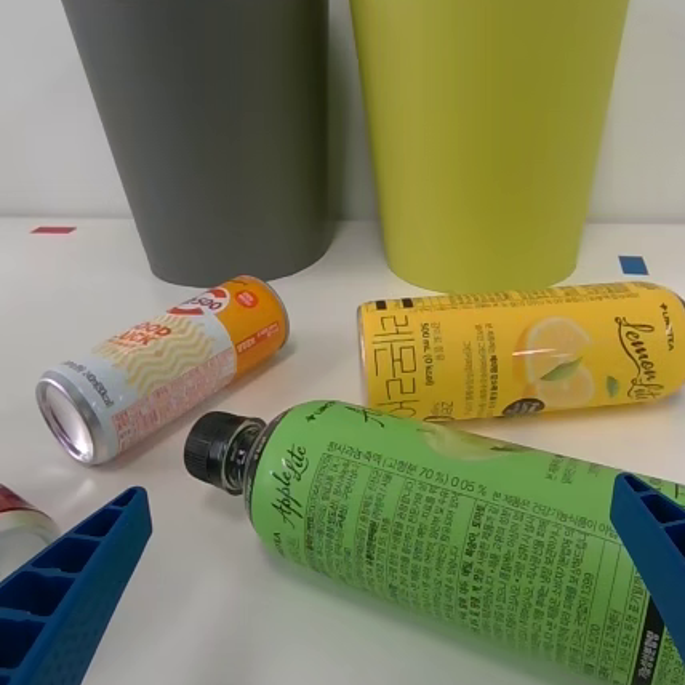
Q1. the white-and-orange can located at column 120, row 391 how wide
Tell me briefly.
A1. About 5.3 cm, judging by the image.

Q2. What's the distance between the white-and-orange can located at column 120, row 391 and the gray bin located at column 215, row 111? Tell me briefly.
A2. That's roughly 22.3 cm.

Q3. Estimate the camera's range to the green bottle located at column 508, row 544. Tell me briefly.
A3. Maybe 18.6 cm.

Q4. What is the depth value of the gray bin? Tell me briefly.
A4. That's 43.1 cm.

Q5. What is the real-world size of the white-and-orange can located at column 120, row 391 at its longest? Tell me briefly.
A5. Approximately 13.8 cm.

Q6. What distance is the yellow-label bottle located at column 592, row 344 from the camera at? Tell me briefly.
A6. It's about 30.0 cm away.

